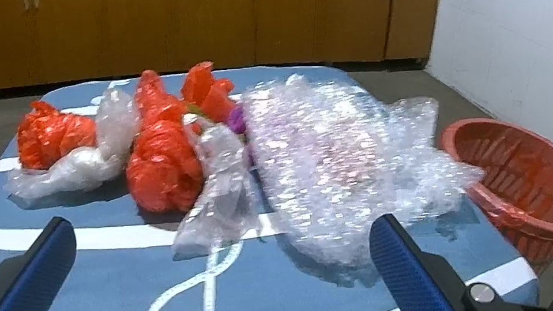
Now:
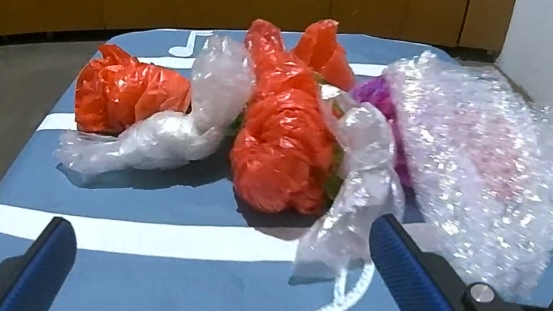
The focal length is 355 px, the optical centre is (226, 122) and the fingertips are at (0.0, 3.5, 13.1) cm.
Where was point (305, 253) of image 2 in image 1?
[182, 236]
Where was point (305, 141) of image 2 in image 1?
[171, 156]
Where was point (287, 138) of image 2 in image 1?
[158, 155]
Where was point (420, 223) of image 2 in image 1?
[268, 206]
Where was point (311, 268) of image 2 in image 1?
[188, 247]
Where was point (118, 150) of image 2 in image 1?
[49, 179]
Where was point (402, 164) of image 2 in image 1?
[252, 164]
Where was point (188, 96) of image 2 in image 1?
[96, 134]
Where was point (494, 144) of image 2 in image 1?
[336, 140]
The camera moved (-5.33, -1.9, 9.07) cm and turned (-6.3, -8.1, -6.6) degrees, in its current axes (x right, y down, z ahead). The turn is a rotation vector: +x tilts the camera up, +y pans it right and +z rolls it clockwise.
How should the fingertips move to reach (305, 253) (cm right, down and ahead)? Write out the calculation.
In image 1: (182, 236)
Lens distortion: too large to triangulate
Depth by eye ≈ 19.8 cm
Right of the camera ≈ 4.8 cm
Down from the camera ≈ 7.8 cm
Offset = (right, down, depth) − fingertips = (4.8, 7.8, 19.8) − (0.0, 3.5, 13.1) = (4.8, 4.3, 6.7) cm
Between the fingers? no
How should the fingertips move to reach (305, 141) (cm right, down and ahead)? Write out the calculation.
In image 1: (171, 156)
Lens distortion: small
With the camera's turn undone = (171, 156) rotated by (6.3, 8.1, 6.6) degrees = (220, 113)
Shift in x = 220 − 305 = -85 px
Pixels from centre = 220 − 226 = -6 px
Depth = (focal length × move right − pixels from centre × move ahead) / shift = (355 × (-5.33) − (-6) × 9.07) / (-85) = (-1892.15 − (-54.42)) / (-85) = -1837.73 / (-85) = 21.6 cm
Right of the camera = (x − centre x) × depth / focal length = (305 − 226) × 21.6 / 355 = 4.8 cm
Down from the camera = (y − centre y) × depth / focal length = (141 − 122) × 21.6 / 355 = 1.2 cm
Offset = (right, down, depth) − fingertips = (4.8, 1.2, 21.6) − (0.0, 3.5, 13.1) = (4.8, -2.3, 8.5) cm
Between the fingers? no
